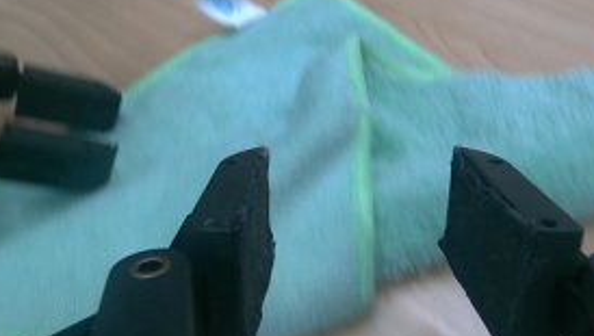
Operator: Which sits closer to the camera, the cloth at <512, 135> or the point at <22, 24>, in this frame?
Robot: the cloth at <512, 135>
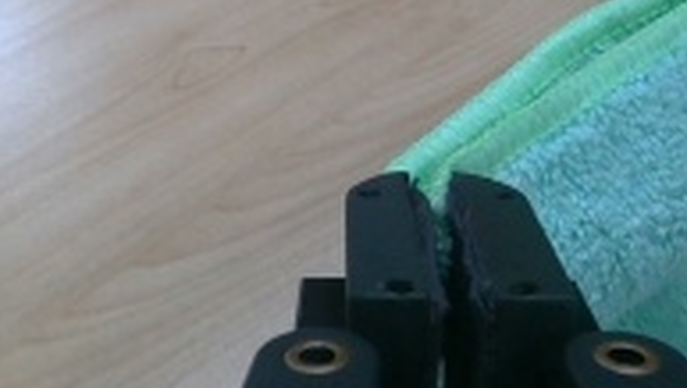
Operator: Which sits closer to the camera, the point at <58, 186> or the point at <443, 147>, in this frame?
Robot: the point at <443, 147>
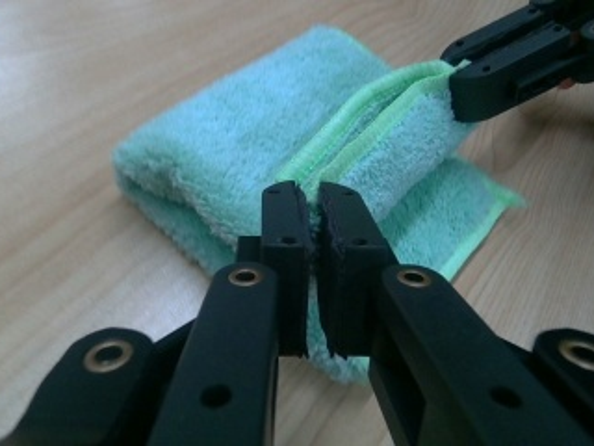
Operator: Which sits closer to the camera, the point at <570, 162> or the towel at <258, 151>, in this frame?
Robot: the towel at <258, 151>
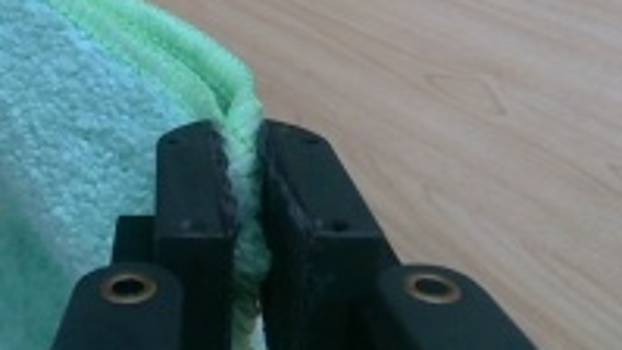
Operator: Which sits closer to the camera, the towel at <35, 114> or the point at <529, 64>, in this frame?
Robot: the towel at <35, 114>
